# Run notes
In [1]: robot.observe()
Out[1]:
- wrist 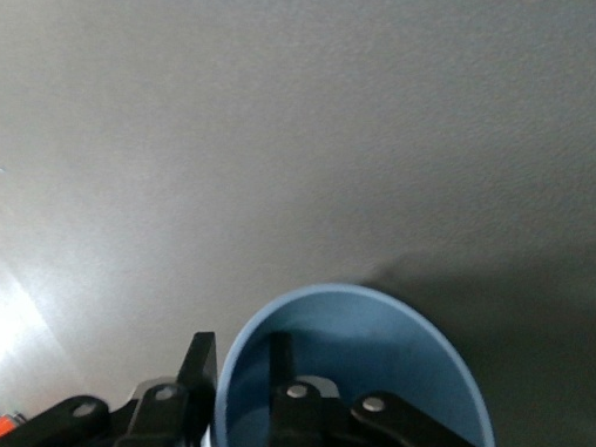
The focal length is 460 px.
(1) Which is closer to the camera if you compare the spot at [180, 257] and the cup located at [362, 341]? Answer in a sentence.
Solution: Depth-wise, of the spot at [180, 257] and the cup located at [362, 341], the nearer is the cup located at [362, 341].
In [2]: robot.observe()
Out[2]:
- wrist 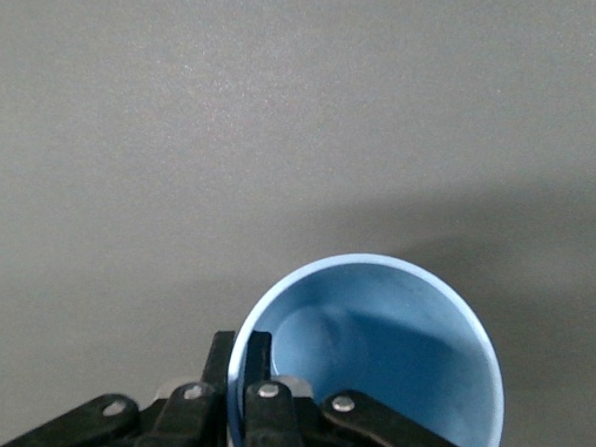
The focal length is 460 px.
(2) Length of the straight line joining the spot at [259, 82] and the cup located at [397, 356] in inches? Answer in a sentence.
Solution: The spot at [259, 82] and the cup located at [397, 356] sit about 5.5 inches from each other.
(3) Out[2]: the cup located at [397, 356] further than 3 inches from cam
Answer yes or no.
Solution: Yes.
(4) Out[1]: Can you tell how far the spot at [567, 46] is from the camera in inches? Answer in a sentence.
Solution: The estimated depth of the spot at [567, 46] from the camera is 3.8 inches.
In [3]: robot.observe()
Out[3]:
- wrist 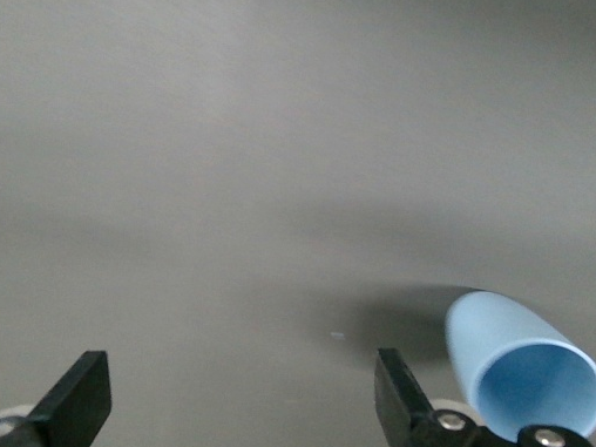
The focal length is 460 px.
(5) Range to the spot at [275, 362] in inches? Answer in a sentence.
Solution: The z-distance from the camera to the spot at [275, 362] is 16.1 inches.
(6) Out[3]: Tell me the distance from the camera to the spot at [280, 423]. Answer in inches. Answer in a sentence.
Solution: Judging by eye, the spot at [280, 423] is 16.6 inches from the camera.
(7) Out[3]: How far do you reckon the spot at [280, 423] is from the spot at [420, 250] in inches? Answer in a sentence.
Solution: The 3D distance between the spot at [280, 423] and the spot at [420, 250] comes to 8.0 inches.
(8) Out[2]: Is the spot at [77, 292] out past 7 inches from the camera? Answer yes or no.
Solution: Yes.
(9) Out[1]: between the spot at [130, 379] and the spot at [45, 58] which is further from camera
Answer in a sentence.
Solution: Of the pair the spot at [130, 379] and the spot at [45, 58], the one farther out is the spot at [130, 379].
